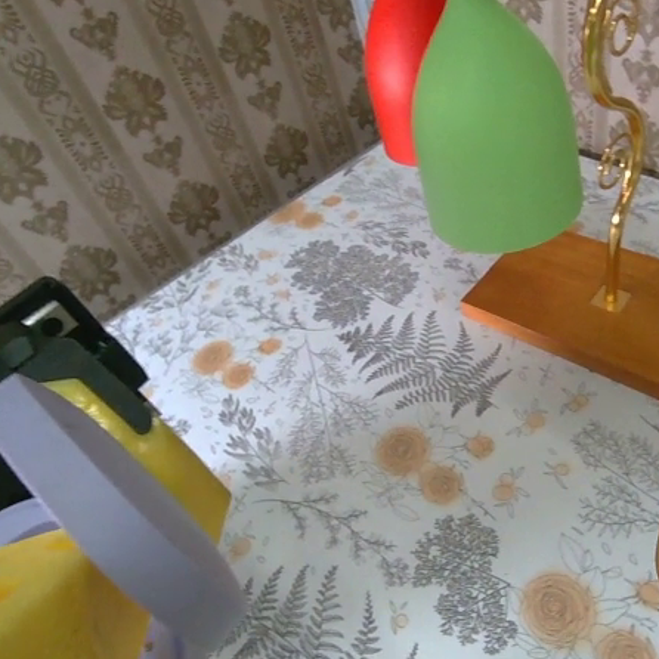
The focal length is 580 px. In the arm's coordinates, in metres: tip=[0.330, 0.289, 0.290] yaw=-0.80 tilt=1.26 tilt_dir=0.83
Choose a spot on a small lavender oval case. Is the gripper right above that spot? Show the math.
Small lavender oval case: pixel (110, 504)
Spot straight below the gripper: below the picture
Offset right in the picture ≈ -0.037 m
Offset up in the picture ≈ -0.003 m
Picture right, in the arm's axes = (cos(yaw), sin(yaw)) = (cos(-0.80), sin(-0.80)) = (0.697, -0.717)
Picture up, in the arm's axes = (-sin(yaw), cos(yaw)) = (0.717, 0.697)
Move = offset right × picture right + offset up × picture up = -0.037 × (0.697, -0.717) + (-0.003) × (0.717, 0.697) = (-0.028, 0.024) m
Goal = tip + move = (0.330, 0.289) + (-0.028, 0.024) = (0.302, 0.313) m
Length of the move = √((-0.028)² + 0.024²) = 0.037 m
Lined up (within 0.02 m)? 0.037 ≥ 0.02, so no
